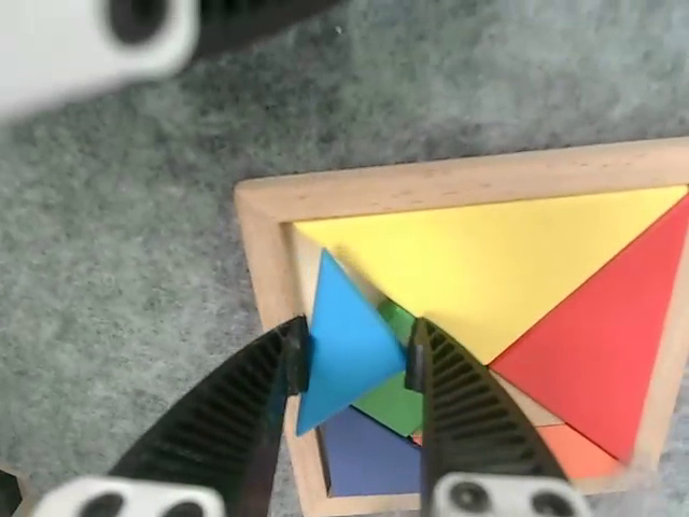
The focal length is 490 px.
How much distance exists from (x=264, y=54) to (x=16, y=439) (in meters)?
0.144

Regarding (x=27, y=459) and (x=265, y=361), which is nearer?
(x=265, y=361)

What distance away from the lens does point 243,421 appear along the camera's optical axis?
9.1cm

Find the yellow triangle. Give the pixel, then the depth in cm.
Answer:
[484,270], 13.0 cm

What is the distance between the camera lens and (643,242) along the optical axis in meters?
0.128

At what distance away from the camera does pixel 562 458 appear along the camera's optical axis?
16.1cm

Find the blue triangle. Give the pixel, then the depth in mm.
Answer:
(339, 345), 122 mm

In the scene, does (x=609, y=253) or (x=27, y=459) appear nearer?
(x=609, y=253)

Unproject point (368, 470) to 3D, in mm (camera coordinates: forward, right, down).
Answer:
(160, 10, 71)

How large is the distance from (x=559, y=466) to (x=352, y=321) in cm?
5.4

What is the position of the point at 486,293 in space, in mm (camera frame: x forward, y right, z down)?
(132, 40, 11)

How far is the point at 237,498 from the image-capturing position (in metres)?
0.075

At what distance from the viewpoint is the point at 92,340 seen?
0.143m

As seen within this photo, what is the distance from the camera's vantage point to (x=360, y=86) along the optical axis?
11.8cm

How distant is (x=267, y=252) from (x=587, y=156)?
8.3 cm

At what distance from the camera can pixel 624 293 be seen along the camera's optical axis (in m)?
0.134

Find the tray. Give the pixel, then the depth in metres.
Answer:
(264, 280), 0.133 metres

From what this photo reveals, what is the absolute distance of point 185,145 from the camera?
121mm

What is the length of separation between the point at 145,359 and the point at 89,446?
41 mm

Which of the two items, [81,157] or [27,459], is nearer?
[81,157]
